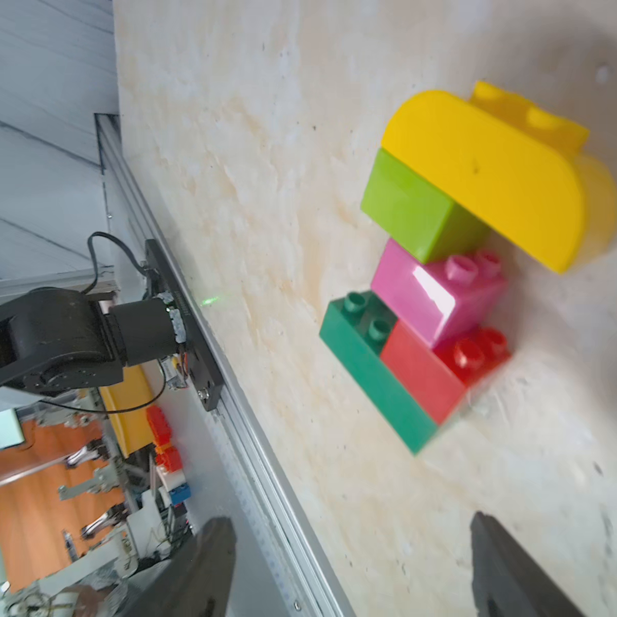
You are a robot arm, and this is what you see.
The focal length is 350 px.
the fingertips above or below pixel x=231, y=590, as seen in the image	above
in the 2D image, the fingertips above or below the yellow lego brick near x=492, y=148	below
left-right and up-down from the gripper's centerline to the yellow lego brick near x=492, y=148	right 2.9cm; up 8.7cm
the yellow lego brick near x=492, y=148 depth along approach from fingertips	2.0cm
